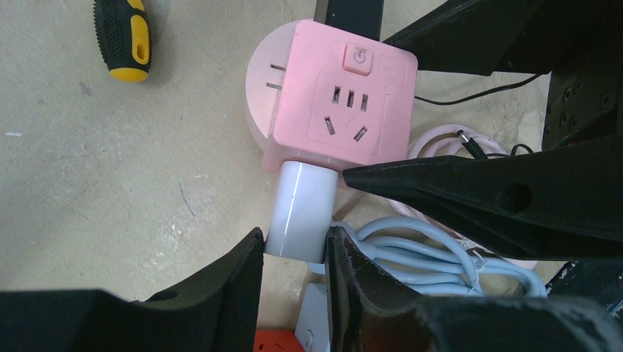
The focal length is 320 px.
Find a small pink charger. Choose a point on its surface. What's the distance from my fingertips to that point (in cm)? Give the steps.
Where the fingertips would meet: pixel (299, 230), depth ~ 14.8 cm
Small pink charger: pixel (331, 80), depth ~ 13.3 cm
Forward = object depth - fingertip depth = 13.3 - 14.8 = -1.5 cm
Right of the fingertips ~ 1.4 cm
Down from the fingertips ~ -6.6 cm
Straight-line distance = sqrt(forward**2 + right**2 + down**2) = sqrt((-1.5)**2 + 1.4**2 + (-6.6)**2) = 6.9 cm
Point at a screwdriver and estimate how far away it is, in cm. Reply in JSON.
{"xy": [122, 27], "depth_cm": 18.2}
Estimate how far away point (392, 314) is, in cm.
4.3
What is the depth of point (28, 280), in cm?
21.2
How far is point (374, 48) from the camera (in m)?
0.140
